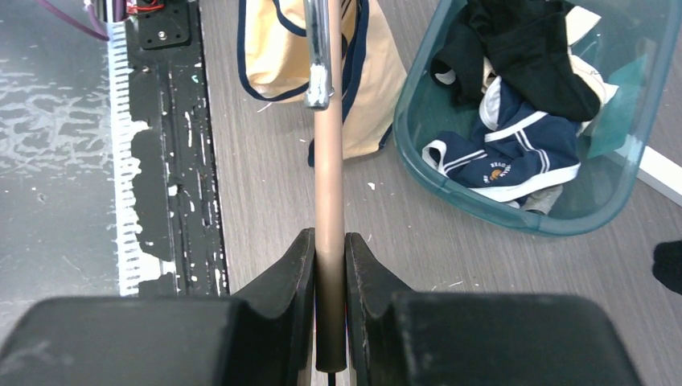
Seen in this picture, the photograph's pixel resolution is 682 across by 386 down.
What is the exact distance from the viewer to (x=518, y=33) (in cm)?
36.1

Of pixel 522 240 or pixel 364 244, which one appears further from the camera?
pixel 522 240

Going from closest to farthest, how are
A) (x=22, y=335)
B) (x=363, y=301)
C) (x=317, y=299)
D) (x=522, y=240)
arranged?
(x=22, y=335) < (x=363, y=301) < (x=317, y=299) < (x=522, y=240)

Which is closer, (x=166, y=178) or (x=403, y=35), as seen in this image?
(x=166, y=178)

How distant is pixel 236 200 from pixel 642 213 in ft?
1.645

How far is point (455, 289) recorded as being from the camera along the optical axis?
409 millimetres

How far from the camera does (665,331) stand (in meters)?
0.393

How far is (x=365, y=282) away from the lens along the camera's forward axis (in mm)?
89

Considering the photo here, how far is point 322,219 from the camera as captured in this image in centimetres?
12.1

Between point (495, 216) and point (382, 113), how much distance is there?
179 mm

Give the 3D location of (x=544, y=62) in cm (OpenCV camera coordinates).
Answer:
(23.2, -15.1, 38.5)

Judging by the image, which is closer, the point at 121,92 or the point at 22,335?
the point at 22,335

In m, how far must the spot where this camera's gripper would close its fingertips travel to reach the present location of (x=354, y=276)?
0.055

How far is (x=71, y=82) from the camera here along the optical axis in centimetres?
47.0

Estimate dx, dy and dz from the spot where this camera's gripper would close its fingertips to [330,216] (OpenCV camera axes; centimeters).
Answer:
(0.1, -1.1, -2.9)

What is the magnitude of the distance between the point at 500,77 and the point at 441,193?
163mm

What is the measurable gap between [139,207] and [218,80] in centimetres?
19.6

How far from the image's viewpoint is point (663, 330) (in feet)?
1.291

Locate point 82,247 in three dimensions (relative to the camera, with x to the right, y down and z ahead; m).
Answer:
(-0.314, 0.062, 0.425)

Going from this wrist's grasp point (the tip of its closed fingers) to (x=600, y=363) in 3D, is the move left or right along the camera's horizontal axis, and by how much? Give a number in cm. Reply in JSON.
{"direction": "right", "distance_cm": 2.6}

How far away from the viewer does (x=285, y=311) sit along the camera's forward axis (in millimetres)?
64

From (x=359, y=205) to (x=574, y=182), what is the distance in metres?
0.254

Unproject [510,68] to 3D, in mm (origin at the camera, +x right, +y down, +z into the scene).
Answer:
(194, -144, 387)

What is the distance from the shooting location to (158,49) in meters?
0.478

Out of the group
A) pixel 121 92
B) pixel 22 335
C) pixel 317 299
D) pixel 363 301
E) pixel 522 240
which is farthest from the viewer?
pixel 121 92

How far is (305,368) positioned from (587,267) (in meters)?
0.448

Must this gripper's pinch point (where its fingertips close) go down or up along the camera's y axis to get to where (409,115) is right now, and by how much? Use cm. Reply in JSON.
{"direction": "up", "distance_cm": 10.6}
